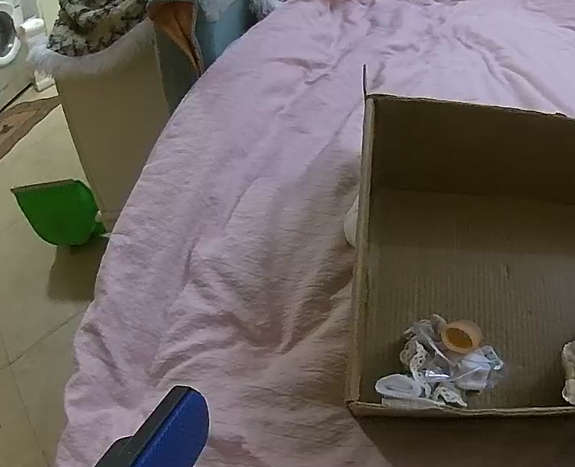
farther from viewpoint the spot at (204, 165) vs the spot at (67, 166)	spot at (67, 166)
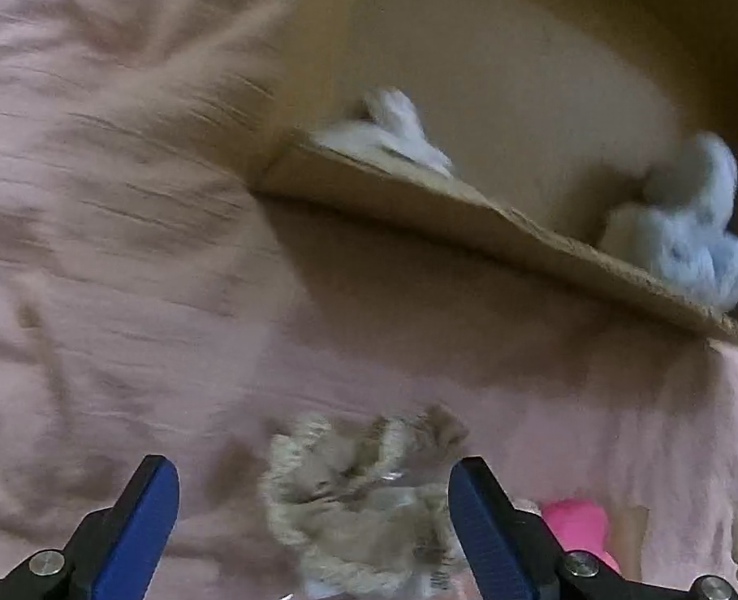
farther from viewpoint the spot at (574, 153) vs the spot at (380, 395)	spot at (574, 153)
